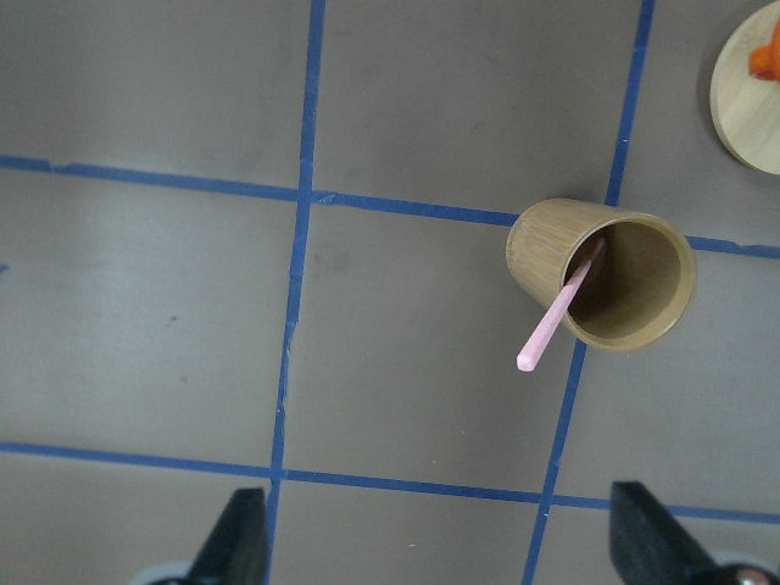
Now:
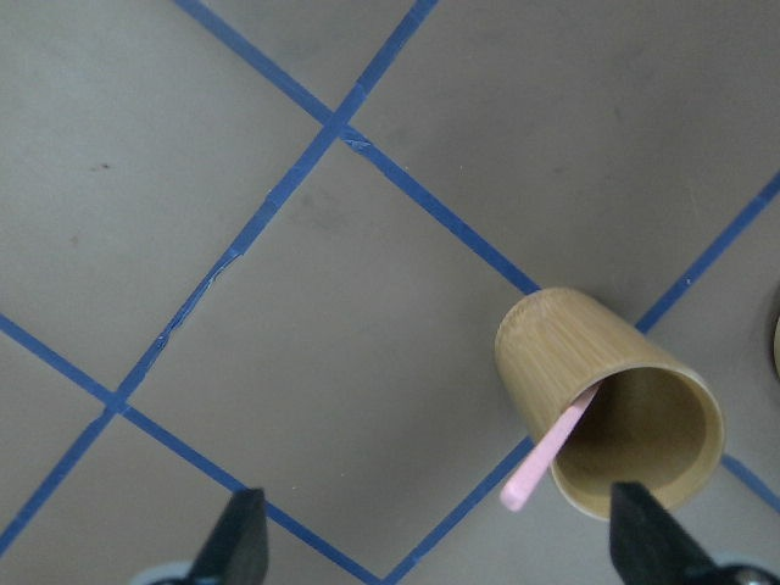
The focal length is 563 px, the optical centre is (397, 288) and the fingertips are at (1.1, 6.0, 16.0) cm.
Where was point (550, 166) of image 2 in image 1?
[469, 127]
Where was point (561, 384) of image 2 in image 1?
[552, 276]
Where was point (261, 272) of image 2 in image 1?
[317, 325]
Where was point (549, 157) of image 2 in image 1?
[464, 121]
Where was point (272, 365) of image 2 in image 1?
[364, 384]
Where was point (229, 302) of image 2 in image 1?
[309, 359]
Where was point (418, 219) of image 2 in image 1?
[401, 223]
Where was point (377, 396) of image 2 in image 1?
[451, 362]
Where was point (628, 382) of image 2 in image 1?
[618, 241]
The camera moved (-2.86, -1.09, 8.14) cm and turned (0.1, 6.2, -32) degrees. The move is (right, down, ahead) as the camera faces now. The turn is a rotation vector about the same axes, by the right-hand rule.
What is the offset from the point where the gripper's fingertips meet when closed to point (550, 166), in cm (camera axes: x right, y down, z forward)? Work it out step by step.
Same point in image 1: (469, 127)
Lens distortion: small
With the camera's turn undone = (469, 127) rotated by (-0.1, -6.2, 32) degrees = (483, 176)
Disparity in x = 483 - 550 = -67 px
Pixels from centre = 483 - 397 = 86 px
Depth = (focal length * move right - pixels from centre * move ahead) / disparity = (563 * (-2.86) - 86 * 8.14) / (-67) = (-1610.18 - 700.04) / (-67) = -2310.22 / (-67) = 34.5 cm
Right of the camera = (x - centre x) * depth / focal length = (550 - 397) * 34.5 / 563 = 9.4 cm
Down from the camera = (y - centre y) * depth / focal length = (166 - 288) * 34.5 / 563 = -7.5 cm
Offset = (right, down, depth) - fingertips = (9.4, -7.5, 34.5) - (1.1, 6.0, 16.0) = (8.3, -13.5, 18.5) cm
If I closed now, would that point be between the fingertips? no
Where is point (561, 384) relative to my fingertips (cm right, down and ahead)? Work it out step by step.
Same point in image 1: (552, 276)
Lens distortion: small
With the camera's turn undone = (552, 276) rotated by (-0.1, -6.2, 32) degrees = (474, 343)
Disparity in x = 474 - 561 = -87 px
Pixels from centre = 474 - 397 = 77 px
Depth = (focal length * move right - pixels from centre * move ahead) / disparity = (563 * (-2.86) - 77 * 8.14) / (-87) = (-1610.18 - 626.78) / (-87) = -2236.96 / (-87) = 25.7 cm
Right of the camera = (x - centre x) * depth / focal length = (561 - 397) * 25.7 / 563 = 7.5 cm
Down from the camera = (y - centre y) * depth / focal length = (384 - 288) * 25.7 / 563 = 4.4 cm
Offset = (right, down, depth) - fingertips = (7.5, 4.4, 25.7) - (1.1, 6.0, 16.0) = (6.4, -1.6, 9.7) cm
If I closed now, would that point be between the fingertips? no
